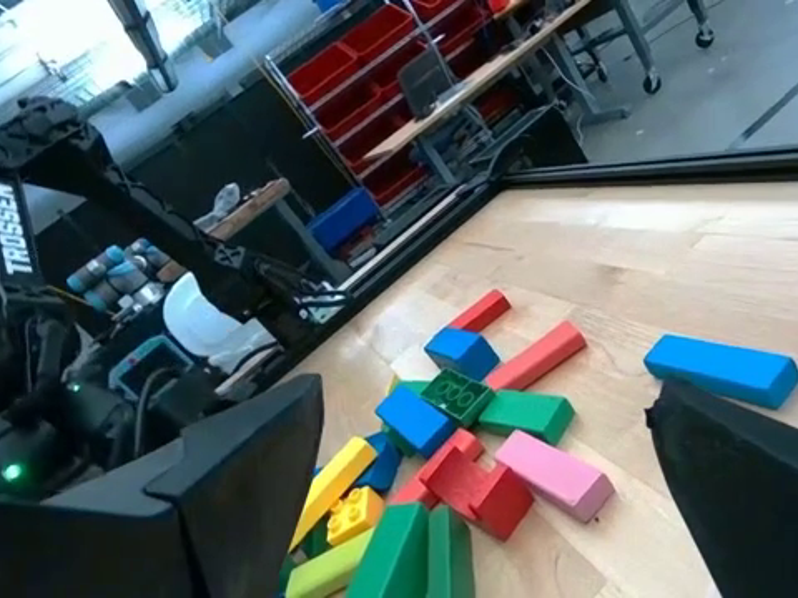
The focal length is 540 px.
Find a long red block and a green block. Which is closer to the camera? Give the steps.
Long red block: at (562, 341), depth ≈ 38.1 cm
Green block: at (448, 567), depth ≈ 27.0 cm
Comparison: 27.0 < 38.1
Closer to the camera: green block
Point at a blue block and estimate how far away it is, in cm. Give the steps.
Location: (747, 374)
Endpoints: (651, 350), (796, 387)
Size in pixels = √((796 - 651)² + (387 - 350)²) = 150 px
True size ≈ 7.5 cm
Depth = focal length · true size / size in pixels = 540 · 7.5 / 150 = 27.0 cm
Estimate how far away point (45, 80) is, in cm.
372.0
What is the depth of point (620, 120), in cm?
358.2
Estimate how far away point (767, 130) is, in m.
2.292
